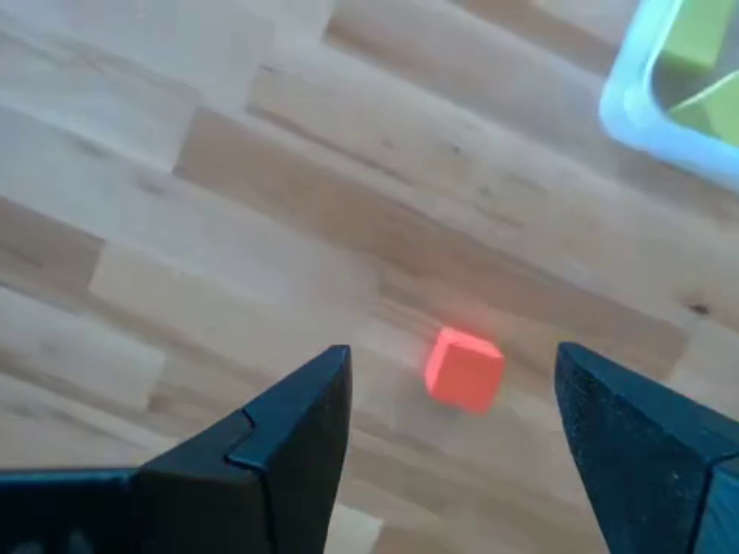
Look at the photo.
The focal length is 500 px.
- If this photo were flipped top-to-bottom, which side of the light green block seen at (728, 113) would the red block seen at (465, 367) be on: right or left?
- left
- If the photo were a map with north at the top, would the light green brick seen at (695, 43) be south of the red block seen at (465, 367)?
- no
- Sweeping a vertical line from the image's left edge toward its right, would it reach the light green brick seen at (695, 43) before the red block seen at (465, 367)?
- no
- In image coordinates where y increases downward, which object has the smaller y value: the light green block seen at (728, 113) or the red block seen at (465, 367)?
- the light green block
